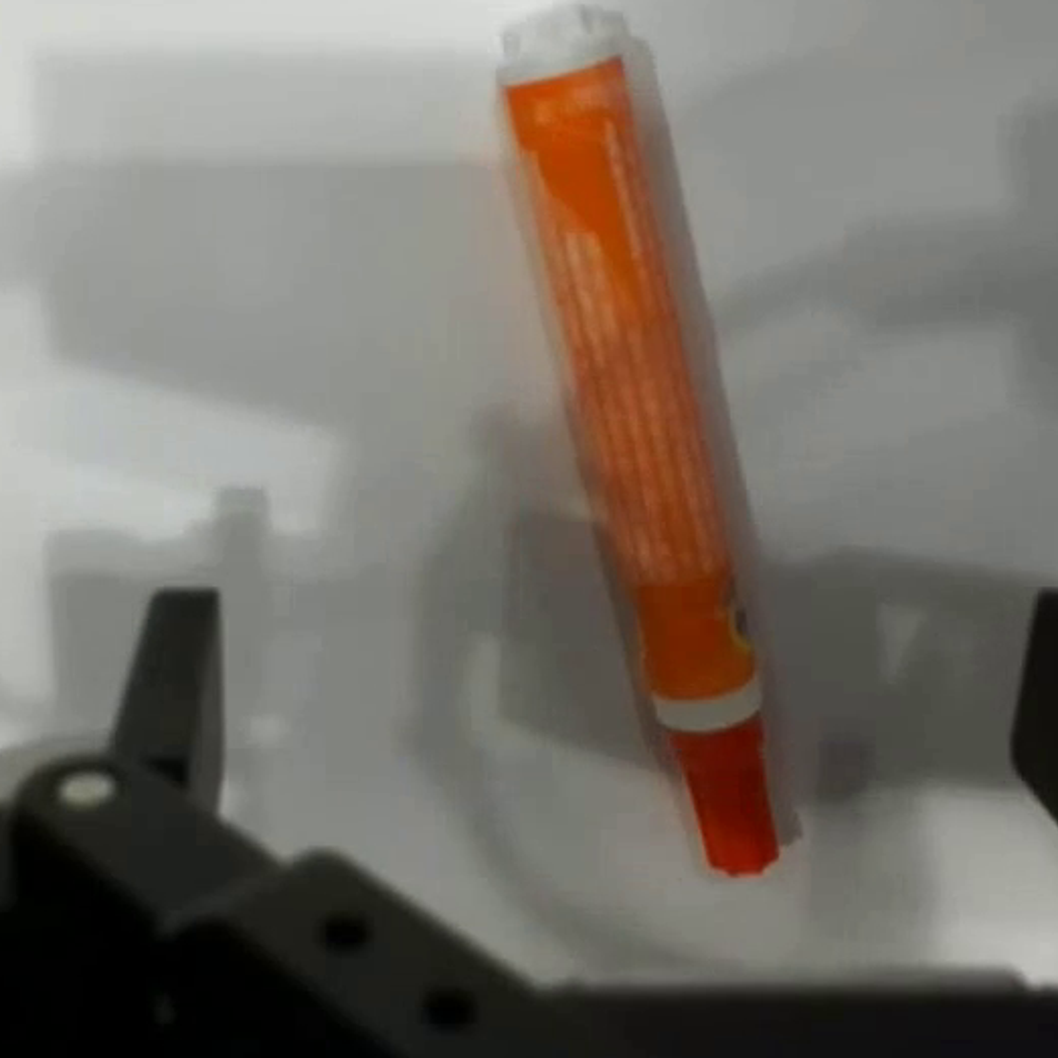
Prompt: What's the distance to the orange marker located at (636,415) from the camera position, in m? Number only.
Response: 0.209

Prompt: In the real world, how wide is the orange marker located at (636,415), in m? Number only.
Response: 0.018

